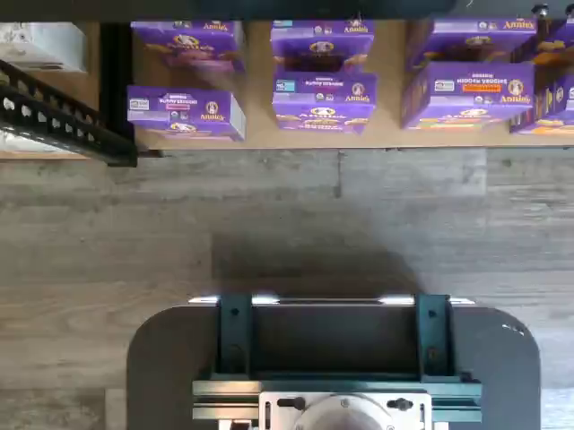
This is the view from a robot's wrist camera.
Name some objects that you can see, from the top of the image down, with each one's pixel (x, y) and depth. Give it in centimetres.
1. purple box: [453, 38]; 76.6 cm
2. purple box: [553, 43]; 77.5 cm
3. purple box: [214, 45]; 80.8 cm
4. purple box: [315, 46]; 76.8 cm
5. white box: [26, 46]; 76.5 cm
6. purple box: [444, 95]; 72.7 cm
7. purple box: [329, 102]; 73.2 cm
8. purple box: [169, 112]; 73.6 cm
9. purple box: [552, 112]; 76.7 cm

